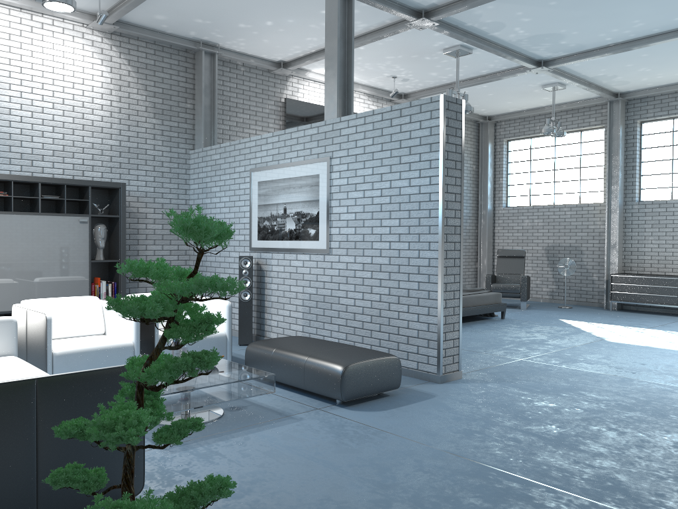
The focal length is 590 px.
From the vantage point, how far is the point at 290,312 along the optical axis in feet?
21.9

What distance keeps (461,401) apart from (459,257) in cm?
132

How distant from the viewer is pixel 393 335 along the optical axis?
5503mm

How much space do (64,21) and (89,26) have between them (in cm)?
29

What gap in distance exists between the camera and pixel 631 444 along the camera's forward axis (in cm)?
360

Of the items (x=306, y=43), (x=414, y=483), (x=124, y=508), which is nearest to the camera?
(x=124, y=508)

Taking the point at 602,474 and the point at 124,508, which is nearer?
the point at 124,508

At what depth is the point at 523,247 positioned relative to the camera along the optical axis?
12.6 metres

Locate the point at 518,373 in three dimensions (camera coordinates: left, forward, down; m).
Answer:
(-1.69, 5.53, 1.12)

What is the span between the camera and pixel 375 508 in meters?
2.71

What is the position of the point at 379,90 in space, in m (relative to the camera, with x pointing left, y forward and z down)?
(-0.74, 10.65, -2.97)

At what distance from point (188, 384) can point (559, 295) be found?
9.85 metres

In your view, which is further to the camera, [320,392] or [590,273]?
[590,273]

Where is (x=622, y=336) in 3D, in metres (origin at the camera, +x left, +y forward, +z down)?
(-3.77, 7.80, 1.09)

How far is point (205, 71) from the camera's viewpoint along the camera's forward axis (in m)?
8.28

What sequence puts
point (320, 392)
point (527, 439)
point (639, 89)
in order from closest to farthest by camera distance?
point (527, 439) < point (320, 392) < point (639, 89)

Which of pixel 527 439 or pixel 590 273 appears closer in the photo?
pixel 527 439

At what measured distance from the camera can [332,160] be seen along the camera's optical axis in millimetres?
6112

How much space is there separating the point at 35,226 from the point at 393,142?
407cm

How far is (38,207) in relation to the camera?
21.5 ft

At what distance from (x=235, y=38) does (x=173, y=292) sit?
695cm

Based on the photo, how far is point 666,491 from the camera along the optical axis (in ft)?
9.58

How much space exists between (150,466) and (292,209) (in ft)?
12.6
